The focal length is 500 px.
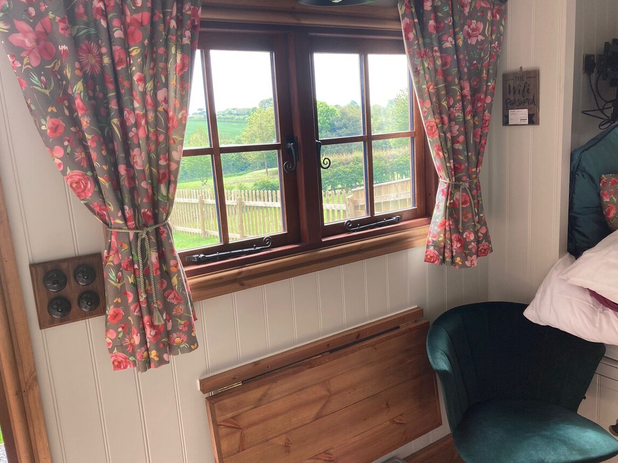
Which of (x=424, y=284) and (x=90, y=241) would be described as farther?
(x=424, y=284)

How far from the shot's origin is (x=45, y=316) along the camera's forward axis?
1373mm

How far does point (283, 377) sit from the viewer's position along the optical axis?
1740mm

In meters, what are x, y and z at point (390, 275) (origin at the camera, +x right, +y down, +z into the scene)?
(0.33, 0.18, 2.08)

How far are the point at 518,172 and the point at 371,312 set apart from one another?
36.0 inches

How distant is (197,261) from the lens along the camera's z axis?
64.8 inches

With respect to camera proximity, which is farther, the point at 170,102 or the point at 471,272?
the point at 471,272

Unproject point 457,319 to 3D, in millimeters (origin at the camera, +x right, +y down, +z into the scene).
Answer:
(603, 357, 2041)

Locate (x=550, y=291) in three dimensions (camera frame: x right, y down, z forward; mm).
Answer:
(920, 229, 1916)

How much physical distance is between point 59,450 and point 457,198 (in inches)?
64.2

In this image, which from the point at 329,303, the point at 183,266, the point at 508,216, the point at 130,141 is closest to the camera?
the point at 130,141

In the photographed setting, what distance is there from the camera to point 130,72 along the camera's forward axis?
4.33ft

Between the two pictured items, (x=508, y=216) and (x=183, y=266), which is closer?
(x=183, y=266)

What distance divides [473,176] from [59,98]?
1.55 m

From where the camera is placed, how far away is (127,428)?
154 centimetres

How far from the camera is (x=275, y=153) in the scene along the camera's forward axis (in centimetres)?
180

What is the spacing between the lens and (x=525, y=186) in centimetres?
221

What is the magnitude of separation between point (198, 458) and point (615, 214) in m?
1.81

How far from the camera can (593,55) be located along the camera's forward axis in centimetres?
233

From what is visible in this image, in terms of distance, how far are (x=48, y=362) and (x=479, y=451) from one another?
1.38 m

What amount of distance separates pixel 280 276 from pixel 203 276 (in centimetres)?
28

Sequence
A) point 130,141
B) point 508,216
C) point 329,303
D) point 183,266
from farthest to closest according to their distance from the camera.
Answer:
point 508,216, point 329,303, point 183,266, point 130,141

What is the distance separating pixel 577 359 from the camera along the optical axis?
74.6 inches
